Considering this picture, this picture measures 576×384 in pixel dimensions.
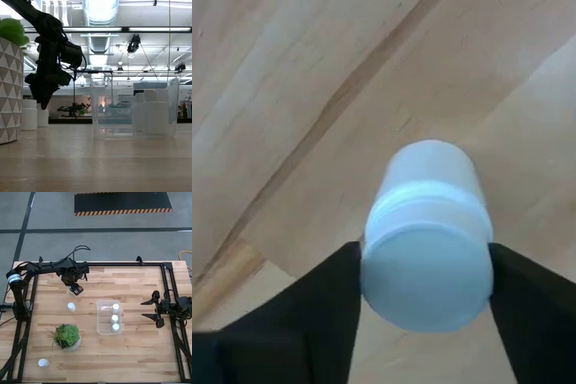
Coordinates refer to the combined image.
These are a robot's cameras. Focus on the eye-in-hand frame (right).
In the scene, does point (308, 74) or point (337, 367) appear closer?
point (337, 367)

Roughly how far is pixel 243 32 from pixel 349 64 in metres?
0.05

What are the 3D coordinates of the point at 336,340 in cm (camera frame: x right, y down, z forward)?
(-1.0, 3.1, 7.5)

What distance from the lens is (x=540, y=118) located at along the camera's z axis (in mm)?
151

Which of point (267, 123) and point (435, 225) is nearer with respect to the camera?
point (435, 225)

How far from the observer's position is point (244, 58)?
0.16m

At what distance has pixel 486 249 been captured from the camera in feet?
0.30

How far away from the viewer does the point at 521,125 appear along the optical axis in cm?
15.3

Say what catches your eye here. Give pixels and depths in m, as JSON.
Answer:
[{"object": "white cap", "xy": [425, 250], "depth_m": 0.090}]

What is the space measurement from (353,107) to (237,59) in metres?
0.06

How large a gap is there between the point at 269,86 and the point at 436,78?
0.247ft

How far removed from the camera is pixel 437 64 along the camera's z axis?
0.15 meters

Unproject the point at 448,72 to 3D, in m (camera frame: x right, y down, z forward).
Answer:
(0.027, -0.050, 0.150)

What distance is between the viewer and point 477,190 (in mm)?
121

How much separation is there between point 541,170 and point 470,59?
58 mm

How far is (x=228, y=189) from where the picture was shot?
0.18 metres

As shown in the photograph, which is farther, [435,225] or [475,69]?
[475,69]

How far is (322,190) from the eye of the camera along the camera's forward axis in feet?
0.58
